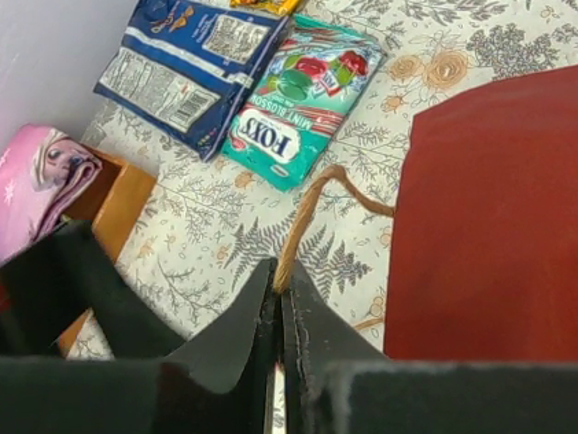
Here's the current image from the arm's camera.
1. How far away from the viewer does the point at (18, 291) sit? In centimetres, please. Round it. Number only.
26
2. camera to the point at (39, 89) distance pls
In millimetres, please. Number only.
762
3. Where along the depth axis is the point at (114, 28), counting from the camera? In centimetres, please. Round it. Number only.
80
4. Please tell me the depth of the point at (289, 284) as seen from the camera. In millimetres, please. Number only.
120
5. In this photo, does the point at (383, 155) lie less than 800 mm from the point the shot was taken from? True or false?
True.
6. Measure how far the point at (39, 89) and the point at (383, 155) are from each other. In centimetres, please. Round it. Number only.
54
